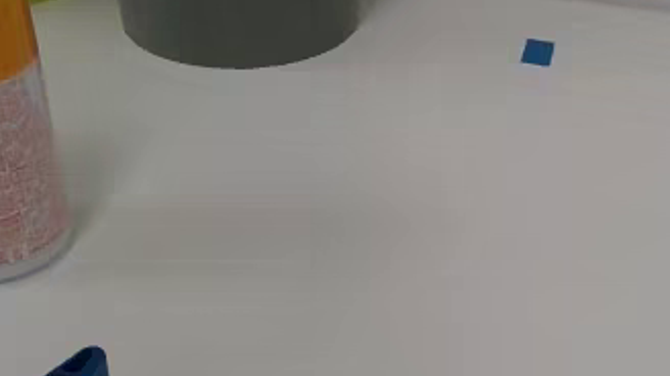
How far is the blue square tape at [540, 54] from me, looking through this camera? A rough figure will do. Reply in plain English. 52 centimetres from the camera.
